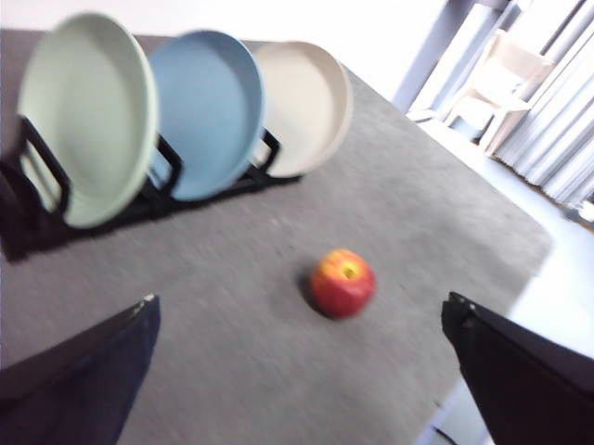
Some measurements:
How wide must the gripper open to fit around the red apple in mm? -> A grasp on the red apple requires a jaw opening of about 71 millimeters.
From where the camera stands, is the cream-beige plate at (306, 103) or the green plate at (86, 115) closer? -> Looking at the cream-beige plate at (306, 103) and the green plate at (86, 115), what sits nearer the lens is the green plate.
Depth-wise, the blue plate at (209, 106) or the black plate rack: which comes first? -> Between the black plate rack and the blue plate at (209, 106), the nearer to the camera turns out to be the black plate rack.
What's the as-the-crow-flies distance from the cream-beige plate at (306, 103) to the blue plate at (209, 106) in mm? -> Measured in 3D, the distance from the cream-beige plate at (306, 103) to the blue plate at (209, 106) is 168 millimeters.
